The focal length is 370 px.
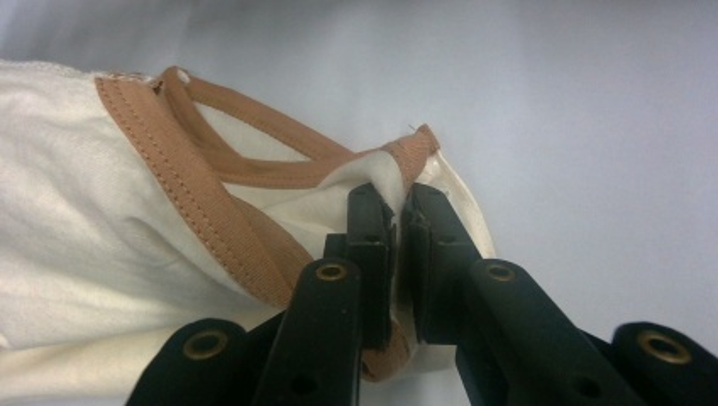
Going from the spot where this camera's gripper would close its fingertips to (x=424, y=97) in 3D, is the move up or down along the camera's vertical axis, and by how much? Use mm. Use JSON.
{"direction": "up", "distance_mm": 52}

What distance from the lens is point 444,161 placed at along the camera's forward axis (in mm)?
145

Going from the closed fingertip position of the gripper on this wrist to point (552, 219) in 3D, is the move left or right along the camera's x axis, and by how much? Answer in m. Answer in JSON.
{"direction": "right", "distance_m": 0.061}

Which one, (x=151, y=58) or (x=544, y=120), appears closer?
(x=544, y=120)

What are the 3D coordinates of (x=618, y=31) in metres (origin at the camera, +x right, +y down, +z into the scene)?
(0.109, -0.072, 0.153)

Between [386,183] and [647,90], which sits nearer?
[386,183]

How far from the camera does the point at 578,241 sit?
0.429 feet

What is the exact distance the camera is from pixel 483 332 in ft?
0.204

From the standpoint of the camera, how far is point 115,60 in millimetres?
185

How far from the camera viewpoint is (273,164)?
15.3 centimetres

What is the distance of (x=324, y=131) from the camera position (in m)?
0.156

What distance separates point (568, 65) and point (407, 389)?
14.1 cm

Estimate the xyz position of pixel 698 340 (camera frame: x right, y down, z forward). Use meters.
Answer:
(0.108, 0.044, 0.117)

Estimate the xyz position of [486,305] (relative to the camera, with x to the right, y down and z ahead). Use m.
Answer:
(0.022, 0.017, 0.062)

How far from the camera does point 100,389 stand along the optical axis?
11.4 cm

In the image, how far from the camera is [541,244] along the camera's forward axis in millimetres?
132

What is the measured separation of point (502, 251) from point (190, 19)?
0.185m

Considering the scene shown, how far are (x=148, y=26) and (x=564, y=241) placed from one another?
219 millimetres

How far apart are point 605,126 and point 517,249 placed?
61mm

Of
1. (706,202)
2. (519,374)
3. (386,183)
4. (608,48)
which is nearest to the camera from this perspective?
(519,374)

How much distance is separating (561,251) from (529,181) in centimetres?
2.8

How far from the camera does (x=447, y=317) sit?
7.8cm

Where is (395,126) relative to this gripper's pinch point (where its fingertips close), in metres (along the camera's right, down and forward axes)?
(0.005, -0.040, 0.039)

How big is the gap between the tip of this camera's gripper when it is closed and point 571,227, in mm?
70

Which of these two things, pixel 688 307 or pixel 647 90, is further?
pixel 647 90

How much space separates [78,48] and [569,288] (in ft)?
0.833

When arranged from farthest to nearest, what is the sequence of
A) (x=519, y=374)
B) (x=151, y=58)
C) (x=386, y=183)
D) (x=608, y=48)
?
(x=151, y=58) > (x=608, y=48) > (x=386, y=183) > (x=519, y=374)
